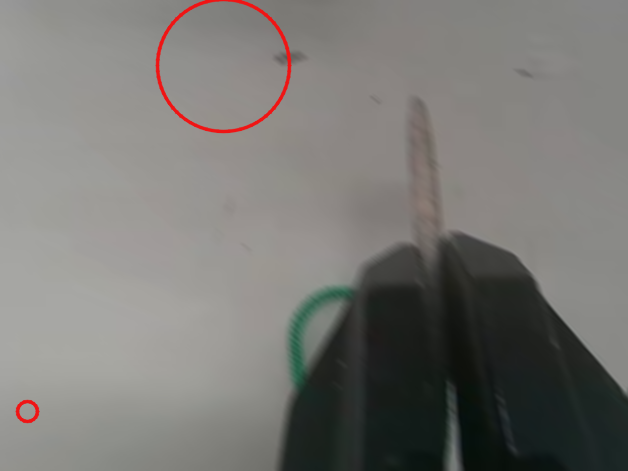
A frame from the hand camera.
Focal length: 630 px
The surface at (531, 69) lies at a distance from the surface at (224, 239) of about 8.5 cm.
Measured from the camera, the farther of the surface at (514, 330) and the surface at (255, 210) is the surface at (255, 210).
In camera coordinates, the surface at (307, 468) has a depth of 6.2 cm.
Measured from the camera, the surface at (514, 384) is 6.2 cm away.
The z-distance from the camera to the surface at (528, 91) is 14.4 cm.
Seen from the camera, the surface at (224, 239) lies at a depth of 13.0 cm.
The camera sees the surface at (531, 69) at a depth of 14.8 cm.
